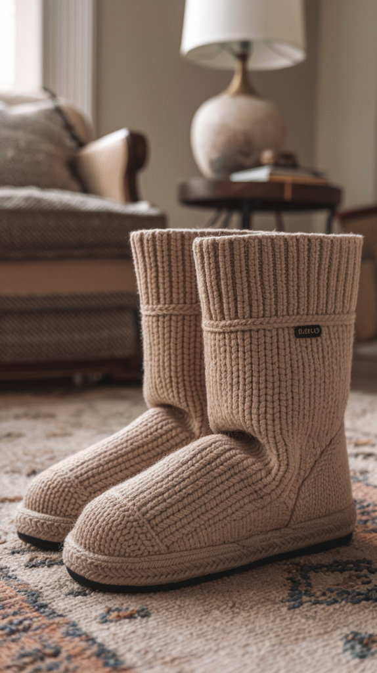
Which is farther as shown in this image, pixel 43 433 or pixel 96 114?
pixel 96 114

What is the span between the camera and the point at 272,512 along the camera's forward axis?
58 cm

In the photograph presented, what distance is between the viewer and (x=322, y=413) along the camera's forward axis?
1.97 feet

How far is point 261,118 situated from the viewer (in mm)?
1930

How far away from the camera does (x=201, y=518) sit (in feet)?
1.78

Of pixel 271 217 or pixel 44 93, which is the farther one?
pixel 271 217

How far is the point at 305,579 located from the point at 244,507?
78mm

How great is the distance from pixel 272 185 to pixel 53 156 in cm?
63

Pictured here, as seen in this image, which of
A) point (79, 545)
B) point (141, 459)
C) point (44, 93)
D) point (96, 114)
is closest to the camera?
point (79, 545)

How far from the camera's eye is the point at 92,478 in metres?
0.63

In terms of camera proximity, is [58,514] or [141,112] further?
[141,112]

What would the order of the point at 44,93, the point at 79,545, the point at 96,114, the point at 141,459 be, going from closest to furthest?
1. the point at 79,545
2. the point at 141,459
3. the point at 44,93
4. the point at 96,114

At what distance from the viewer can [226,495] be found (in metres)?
0.56

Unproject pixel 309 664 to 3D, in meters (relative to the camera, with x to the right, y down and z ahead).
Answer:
(0.08, 0.21, 0.42)

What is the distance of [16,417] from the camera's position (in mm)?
1235

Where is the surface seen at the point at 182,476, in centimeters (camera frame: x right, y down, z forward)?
(0, 12, 56)

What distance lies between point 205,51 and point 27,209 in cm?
95

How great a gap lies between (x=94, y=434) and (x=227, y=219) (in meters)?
1.10

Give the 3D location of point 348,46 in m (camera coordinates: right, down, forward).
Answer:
(0.68, -1.24, 2.79)

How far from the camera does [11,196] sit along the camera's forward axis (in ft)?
4.75

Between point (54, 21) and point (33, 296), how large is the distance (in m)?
1.46

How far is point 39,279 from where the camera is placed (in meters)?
1.47

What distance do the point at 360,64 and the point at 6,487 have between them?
2.51 meters
